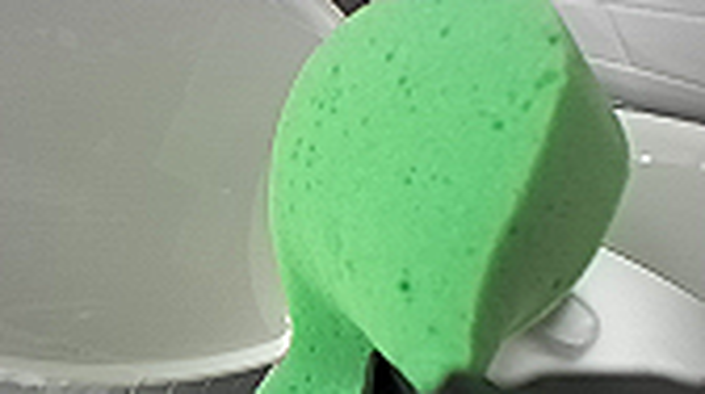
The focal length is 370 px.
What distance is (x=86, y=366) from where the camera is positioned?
0.280 m

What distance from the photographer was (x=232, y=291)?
32.8 centimetres

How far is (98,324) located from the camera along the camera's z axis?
0.282 m

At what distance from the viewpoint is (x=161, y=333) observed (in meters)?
0.308

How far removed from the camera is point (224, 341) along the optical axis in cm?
33.7

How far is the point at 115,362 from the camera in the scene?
0.957 ft

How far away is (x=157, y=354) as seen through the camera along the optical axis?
0.308 meters

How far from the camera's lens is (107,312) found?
28.3 centimetres

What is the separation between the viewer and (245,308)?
0.338 m
